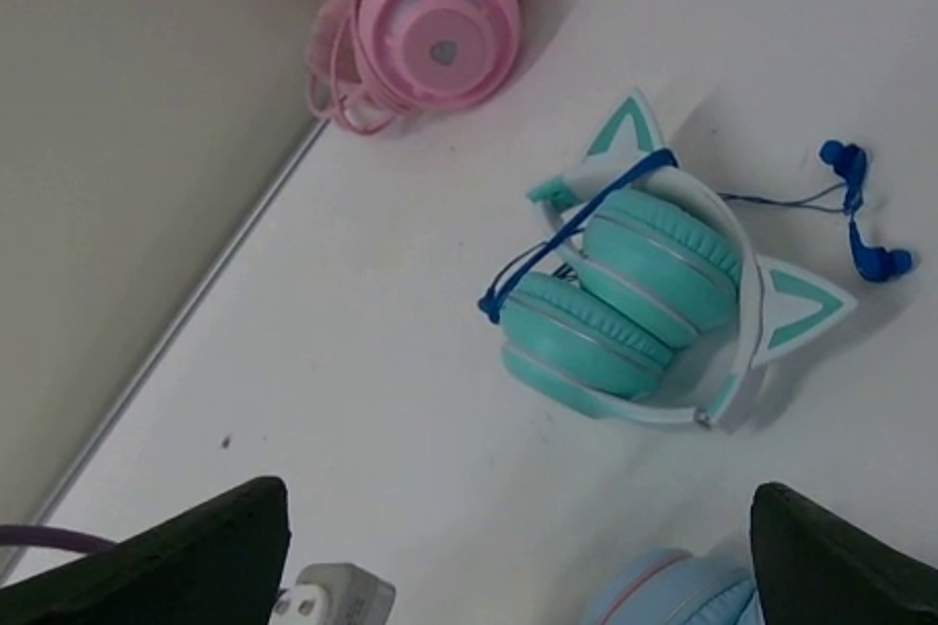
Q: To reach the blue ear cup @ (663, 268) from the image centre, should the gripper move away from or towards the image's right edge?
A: towards
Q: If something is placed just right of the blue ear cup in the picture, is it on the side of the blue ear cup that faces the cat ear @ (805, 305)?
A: yes
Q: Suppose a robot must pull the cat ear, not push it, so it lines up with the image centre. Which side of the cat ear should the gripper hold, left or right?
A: left
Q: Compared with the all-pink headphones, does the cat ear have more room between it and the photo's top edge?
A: yes
